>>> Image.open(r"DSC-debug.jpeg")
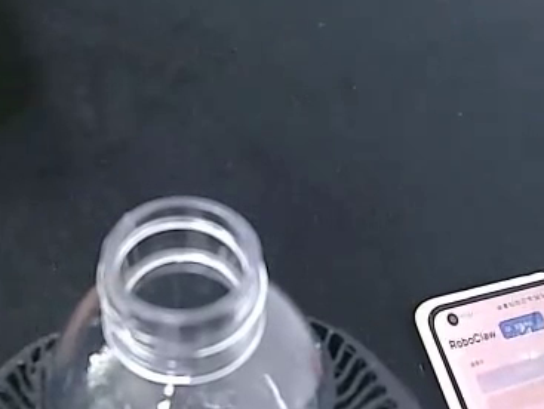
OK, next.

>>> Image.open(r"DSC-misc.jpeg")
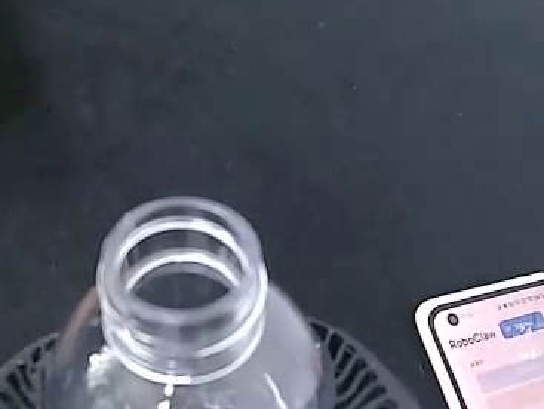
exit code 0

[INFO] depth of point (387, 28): 329 millimeters
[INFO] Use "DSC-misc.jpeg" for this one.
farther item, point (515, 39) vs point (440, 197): point (515, 39)
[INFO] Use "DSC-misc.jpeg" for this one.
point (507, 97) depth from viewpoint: 337 millimeters
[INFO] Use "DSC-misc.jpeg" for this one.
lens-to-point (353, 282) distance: 272 millimeters
